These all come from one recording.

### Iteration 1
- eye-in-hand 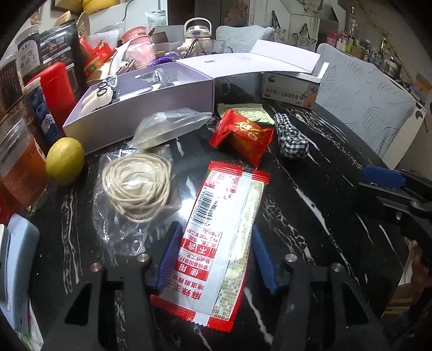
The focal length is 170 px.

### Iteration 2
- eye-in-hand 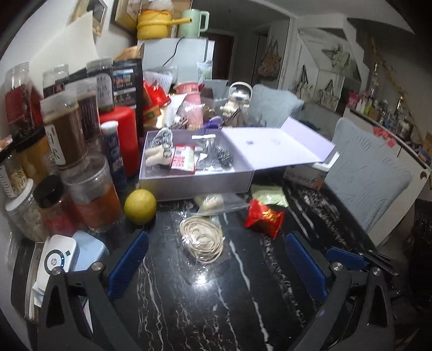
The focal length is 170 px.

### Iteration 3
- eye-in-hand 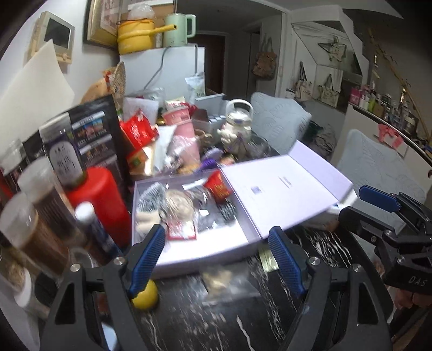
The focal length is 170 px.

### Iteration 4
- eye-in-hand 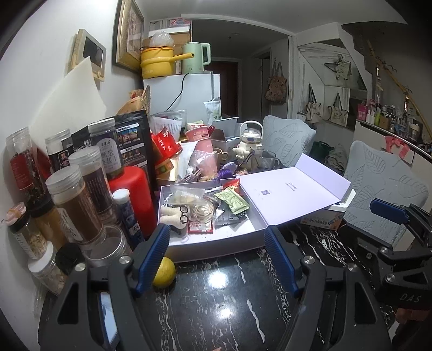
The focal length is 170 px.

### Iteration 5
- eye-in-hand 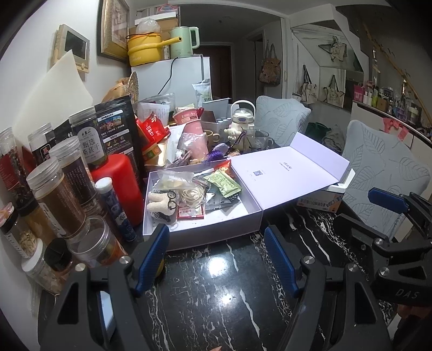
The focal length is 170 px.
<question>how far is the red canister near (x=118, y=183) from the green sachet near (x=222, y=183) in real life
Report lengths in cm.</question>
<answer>22.5 cm</answer>
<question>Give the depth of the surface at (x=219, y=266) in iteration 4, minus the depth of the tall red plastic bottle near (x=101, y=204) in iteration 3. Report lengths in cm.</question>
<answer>7.5 cm</answer>
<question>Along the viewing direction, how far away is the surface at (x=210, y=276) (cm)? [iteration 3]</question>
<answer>25.2 cm</answer>
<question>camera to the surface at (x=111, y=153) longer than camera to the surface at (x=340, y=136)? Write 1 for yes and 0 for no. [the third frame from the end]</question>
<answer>0</answer>
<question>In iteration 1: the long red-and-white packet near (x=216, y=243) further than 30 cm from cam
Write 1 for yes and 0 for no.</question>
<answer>0</answer>
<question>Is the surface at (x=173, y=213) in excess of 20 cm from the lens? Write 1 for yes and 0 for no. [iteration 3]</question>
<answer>1</answer>
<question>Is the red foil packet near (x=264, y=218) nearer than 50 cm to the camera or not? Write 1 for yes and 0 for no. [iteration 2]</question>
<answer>1</answer>
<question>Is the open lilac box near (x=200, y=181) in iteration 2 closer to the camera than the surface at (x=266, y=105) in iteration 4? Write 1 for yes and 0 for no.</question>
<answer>1</answer>
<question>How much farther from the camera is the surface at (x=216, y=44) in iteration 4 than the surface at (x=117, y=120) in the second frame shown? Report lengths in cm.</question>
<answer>194.4 cm</answer>
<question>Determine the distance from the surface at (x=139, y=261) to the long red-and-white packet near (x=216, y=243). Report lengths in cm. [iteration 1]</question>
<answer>5.7 cm</answer>
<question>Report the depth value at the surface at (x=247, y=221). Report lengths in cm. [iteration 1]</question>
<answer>12.4 cm</answer>
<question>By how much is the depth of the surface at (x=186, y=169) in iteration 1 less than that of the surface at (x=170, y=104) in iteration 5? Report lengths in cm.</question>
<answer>41.6 cm</answer>
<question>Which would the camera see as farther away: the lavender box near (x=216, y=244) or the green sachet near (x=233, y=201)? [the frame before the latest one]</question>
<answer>the green sachet</answer>
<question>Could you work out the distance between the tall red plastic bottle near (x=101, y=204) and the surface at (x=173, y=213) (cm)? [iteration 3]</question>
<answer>15.2 cm</answer>
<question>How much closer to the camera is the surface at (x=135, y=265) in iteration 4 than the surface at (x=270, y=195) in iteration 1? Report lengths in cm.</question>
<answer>8.0 cm</answer>
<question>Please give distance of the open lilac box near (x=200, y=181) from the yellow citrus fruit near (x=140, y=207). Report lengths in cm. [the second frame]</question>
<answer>11.9 cm</answer>
